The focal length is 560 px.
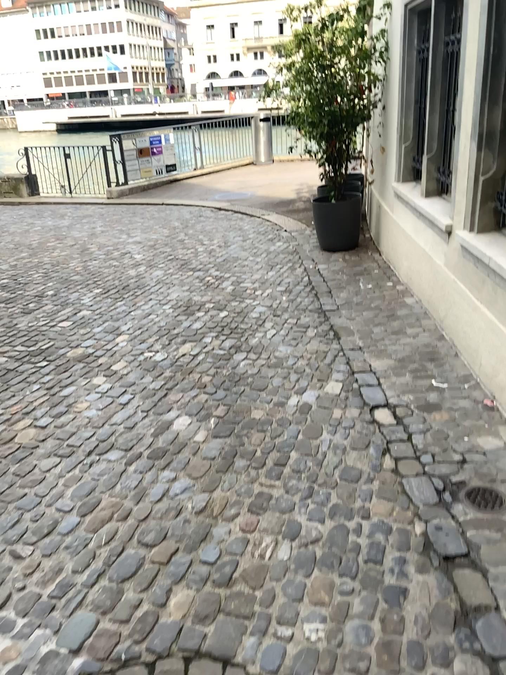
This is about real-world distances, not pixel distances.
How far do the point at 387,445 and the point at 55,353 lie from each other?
7.35 feet

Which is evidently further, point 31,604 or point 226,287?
point 226,287

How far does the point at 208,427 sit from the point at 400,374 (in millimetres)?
1158

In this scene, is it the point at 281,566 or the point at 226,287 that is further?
the point at 226,287

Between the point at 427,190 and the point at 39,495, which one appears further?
the point at 427,190

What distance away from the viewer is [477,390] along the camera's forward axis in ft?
9.61

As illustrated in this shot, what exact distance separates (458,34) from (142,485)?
341cm

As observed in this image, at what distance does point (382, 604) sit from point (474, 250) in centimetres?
202

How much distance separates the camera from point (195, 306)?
4.38m

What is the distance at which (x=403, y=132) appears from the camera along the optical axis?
190 inches

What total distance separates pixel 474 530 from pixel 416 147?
10.9ft

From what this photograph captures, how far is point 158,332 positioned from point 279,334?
850 millimetres

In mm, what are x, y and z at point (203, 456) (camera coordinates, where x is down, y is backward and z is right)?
(569, -2529, -221)

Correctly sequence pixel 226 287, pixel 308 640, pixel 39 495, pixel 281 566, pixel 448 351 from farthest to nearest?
pixel 226 287 > pixel 448 351 > pixel 39 495 > pixel 281 566 > pixel 308 640

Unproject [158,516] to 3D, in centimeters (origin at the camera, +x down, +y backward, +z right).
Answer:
(72, -216, -36)

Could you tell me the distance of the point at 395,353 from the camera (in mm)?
3424

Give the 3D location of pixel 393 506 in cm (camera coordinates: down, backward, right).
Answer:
(68, -215, 54)

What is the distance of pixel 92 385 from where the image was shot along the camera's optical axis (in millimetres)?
3223

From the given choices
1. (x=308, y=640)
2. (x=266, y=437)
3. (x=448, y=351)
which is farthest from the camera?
(x=448, y=351)

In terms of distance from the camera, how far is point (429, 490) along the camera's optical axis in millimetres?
2225

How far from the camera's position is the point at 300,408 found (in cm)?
288

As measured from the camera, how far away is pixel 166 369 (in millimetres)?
3367

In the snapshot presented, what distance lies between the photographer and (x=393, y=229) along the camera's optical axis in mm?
4875
